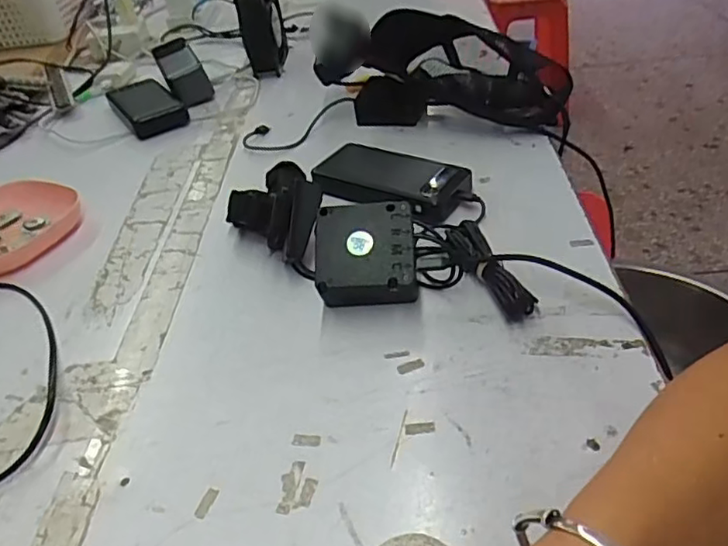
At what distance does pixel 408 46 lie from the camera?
0.772m

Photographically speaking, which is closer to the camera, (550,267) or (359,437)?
(359,437)

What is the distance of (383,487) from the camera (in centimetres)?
37.0

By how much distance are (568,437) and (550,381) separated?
45mm

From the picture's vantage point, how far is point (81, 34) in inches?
44.81

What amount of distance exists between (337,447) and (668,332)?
51.8 cm

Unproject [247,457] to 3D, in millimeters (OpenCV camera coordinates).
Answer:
(-76, 122, 403)

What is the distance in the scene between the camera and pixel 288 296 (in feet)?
1.716

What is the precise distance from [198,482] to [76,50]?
102.3 cm

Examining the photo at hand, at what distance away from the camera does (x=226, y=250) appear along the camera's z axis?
23.23 inches

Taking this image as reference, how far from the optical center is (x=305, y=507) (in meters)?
0.367

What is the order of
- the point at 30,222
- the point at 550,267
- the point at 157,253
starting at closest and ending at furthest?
1. the point at 550,267
2. the point at 157,253
3. the point at 30,222

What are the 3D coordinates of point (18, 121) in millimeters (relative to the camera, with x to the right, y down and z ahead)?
(-486, -214, 877)

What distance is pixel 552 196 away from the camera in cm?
59.2

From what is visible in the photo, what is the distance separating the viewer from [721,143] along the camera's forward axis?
6.388ft

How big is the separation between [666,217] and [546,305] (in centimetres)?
147.3

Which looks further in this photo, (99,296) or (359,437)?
(99,296)

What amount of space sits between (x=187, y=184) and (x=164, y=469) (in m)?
0.387

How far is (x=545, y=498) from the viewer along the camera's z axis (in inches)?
13.68

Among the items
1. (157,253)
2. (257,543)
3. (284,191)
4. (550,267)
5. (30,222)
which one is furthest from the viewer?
(30,222)

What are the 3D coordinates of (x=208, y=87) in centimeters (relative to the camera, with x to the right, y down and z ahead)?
(-22.9, -27.4, 90.1)

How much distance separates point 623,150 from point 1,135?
1.832 meters

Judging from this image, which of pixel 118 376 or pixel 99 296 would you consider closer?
pixel 118 376
